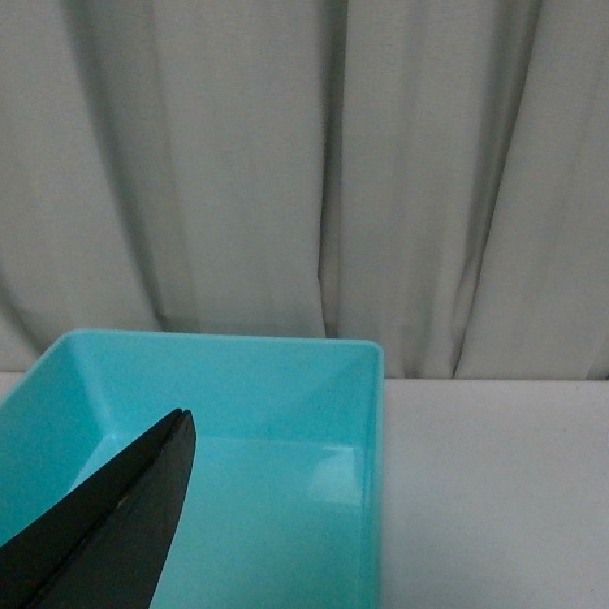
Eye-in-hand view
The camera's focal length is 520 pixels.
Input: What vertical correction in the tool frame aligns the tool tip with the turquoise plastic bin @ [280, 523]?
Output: 25.4 cm down
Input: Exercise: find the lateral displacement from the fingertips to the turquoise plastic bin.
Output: 5.7 cm left
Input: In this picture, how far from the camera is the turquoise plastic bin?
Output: 37.2 cm
